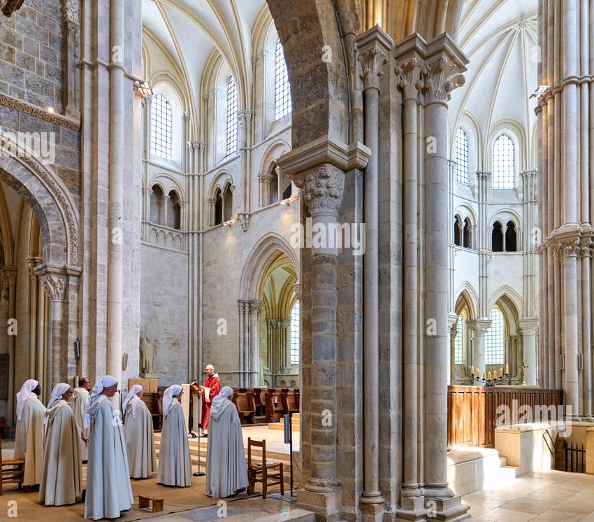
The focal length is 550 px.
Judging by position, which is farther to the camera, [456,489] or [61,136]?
[61,136]

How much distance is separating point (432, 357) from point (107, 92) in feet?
32.4

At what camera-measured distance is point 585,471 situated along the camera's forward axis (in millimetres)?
10362

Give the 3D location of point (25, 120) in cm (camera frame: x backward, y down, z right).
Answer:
(-1168, -288, -557)

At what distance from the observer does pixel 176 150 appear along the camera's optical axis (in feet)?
86.6

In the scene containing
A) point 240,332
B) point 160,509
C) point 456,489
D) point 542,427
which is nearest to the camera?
point 160,509

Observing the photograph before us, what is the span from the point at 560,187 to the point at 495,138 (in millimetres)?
16864

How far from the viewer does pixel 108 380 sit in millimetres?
6529

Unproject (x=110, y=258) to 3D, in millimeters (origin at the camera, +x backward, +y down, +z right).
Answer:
(-12301, -47, -4071)

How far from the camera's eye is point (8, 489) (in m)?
8.03

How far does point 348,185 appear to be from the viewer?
6708 mm

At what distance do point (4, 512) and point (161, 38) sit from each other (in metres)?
22.9

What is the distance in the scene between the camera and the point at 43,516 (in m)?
6.26

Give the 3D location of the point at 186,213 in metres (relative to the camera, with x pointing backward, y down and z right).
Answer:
(-26.28, -2.25, -5.20)

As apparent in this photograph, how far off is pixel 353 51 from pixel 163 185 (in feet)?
65.3

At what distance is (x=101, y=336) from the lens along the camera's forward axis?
12031 mm

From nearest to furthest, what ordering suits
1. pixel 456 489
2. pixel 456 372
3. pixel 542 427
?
pixel 456 489
pixel 542 427
pixel 456 372

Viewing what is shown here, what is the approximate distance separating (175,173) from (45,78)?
45.3 feet

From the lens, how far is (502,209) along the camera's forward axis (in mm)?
28378

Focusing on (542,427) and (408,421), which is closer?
(408,421)

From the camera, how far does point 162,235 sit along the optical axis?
82.5 ft

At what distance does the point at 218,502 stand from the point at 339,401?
202 centimetres

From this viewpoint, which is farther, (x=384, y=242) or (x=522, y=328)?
(x=522, y=328)
